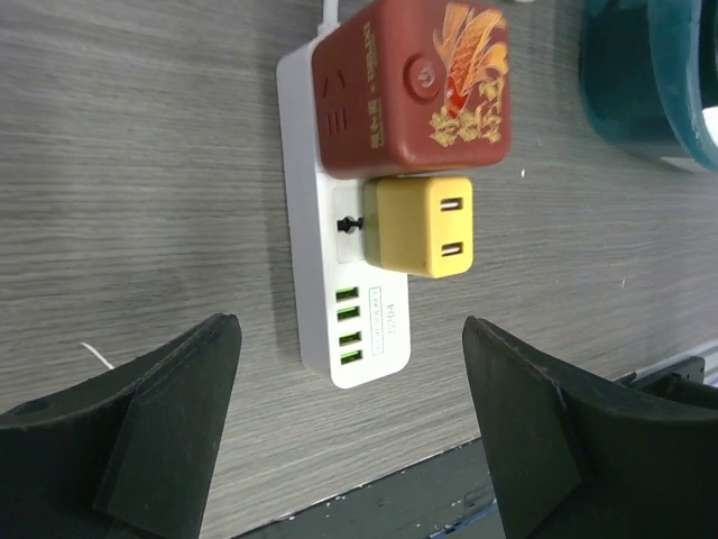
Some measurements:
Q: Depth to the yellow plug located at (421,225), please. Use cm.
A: 17.2 cm
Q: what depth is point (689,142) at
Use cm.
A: 28.0 cm
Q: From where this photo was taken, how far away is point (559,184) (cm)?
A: 33.9 cm
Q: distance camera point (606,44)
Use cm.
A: 32.0 cm
